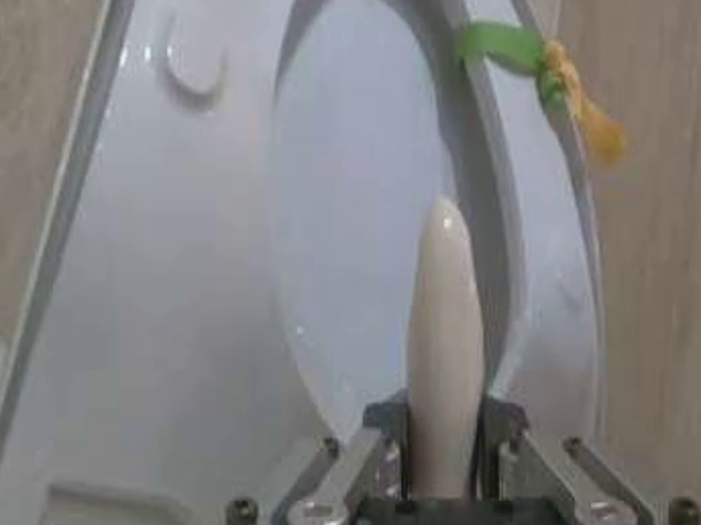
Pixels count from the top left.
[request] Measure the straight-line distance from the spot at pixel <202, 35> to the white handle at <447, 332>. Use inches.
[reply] Best guess: 8.7in.
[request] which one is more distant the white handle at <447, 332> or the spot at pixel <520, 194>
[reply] The spot at pixel <520, 194> is the more distant one.
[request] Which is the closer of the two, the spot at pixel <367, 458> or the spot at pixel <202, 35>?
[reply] The spot at pixel <367, 458> sits closer.
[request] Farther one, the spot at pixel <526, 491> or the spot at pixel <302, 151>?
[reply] The spot at pixel <302, 151> is farther.
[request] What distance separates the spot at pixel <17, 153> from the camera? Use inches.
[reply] Close to 21.2in.
